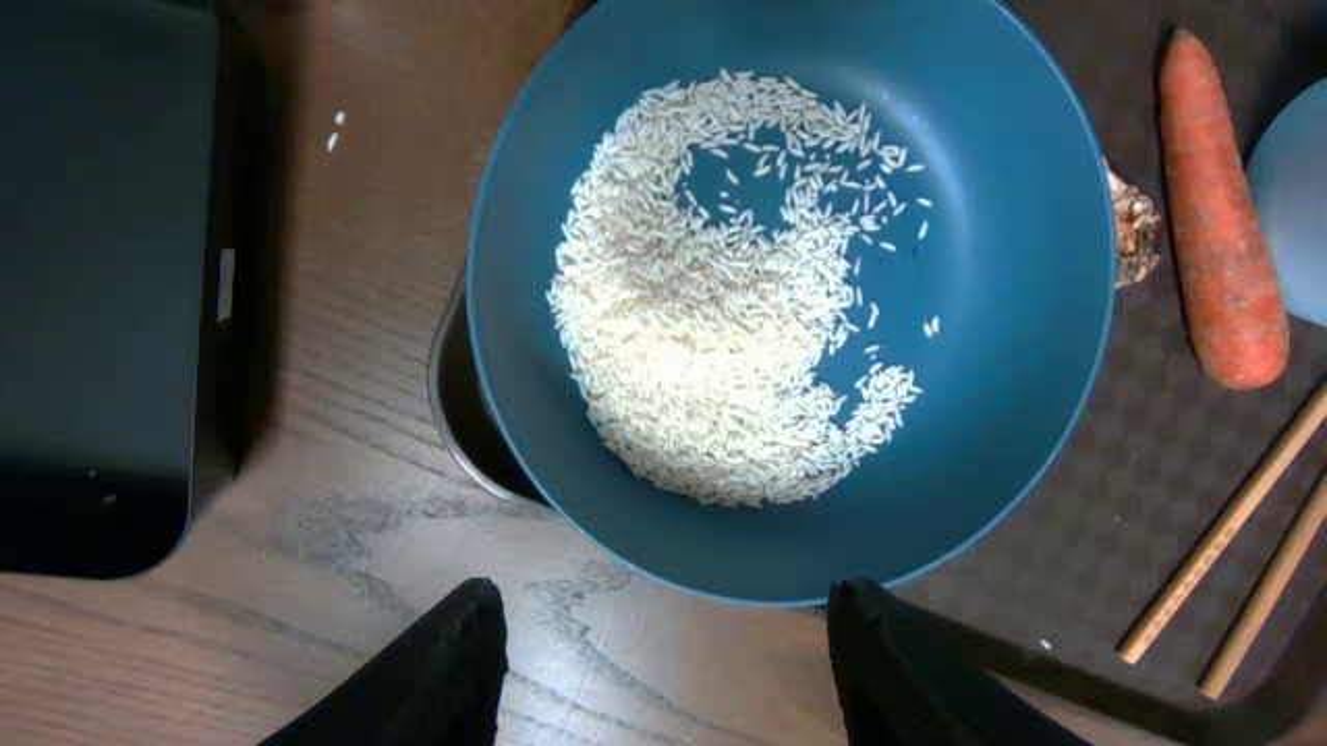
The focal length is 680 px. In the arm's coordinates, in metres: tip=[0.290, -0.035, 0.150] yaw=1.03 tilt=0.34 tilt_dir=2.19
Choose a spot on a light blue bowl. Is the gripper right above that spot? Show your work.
Light blue bowl: at (946, 65)
Going straight down, the gripper lands at: (610, 408)
Offset right in the image ≈ 0.110 m
Offset up in the image ≈ 0.115 m
Image right, in the arm's axes = (cos(yaw), sin(yaw)) = (cos(1.03), sin(1.03)) = (0.515, 0.857)
Image up, in the arm's axes = (-sin(yaw), cos(yaw)) = (-0.857, 0.515)
Move = offset right * image right + offset up * image up = 0.110 * (0.515, 0.857) + 0.115 * (-0.857, 0.515) = (-0.042, 0.153) m
New position = tip + move = (0.290, -0.035) + (-0.042, 0.153) = (0.248, 0.118) m
Distance to move = sqrt((-0.042)^2 + 0.153^2) = 0.159 m
Lined up (within 0.02 m)? 0.159 >= 0.02, so no
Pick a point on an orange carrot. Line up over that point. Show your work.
Orange carrot: at (1228, 276)
Going straight down, the gripper lands at: (610, 408)
Offset right in the image ≈ 0.228 m
Offset up in the image ≈ 0.048 m
Image right, in the arm's axes = (cos(yaw), sin(yaw)) = (cos(1.03), sin(1.03)) = (0.515, 0.857)
Image up, in the arm's axes = (-sin(yaw), cos(yaw)) = (-0.857, 0.515)
Move = offset right * image right + offset up * image up = 0.228 * (0.515, 0.857) + 0.048 * (-0.857, 0.515) = (0.076, 0.220) m
New position = tip + move = (0.290, -0.035) + (0.076, 0.220) = (0.366, 0.185) m
Distance to move = sqrt(0.076^2 + 0.220^2) = 0.233 m
Lined up already (within 0.02 m)? 0.233 >= 0.02, so no
